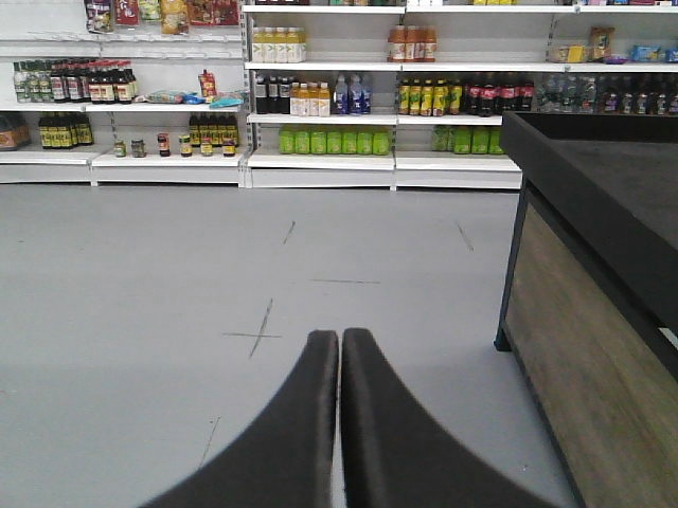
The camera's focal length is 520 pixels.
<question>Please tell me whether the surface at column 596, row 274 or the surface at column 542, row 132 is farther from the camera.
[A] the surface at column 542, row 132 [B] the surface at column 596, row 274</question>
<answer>[A] the surface at column 542, row 132</answer>
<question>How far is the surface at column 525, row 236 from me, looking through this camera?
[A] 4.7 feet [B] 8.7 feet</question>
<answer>[A] 4.7 feet</answer>
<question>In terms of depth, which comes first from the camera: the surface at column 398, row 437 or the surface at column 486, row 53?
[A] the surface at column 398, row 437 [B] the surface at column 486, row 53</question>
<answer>[A] the surface at column 398, row 437</answer>
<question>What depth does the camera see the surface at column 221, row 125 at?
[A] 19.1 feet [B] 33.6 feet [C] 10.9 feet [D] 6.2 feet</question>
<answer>[C] 10.9 feet</answer>
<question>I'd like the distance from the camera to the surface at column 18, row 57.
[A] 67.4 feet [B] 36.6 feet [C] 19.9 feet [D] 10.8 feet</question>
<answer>[D] 10.8 feet</answer>
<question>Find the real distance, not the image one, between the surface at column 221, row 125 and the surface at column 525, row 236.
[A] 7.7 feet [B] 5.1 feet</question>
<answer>[A] 7.7 feet</answer>
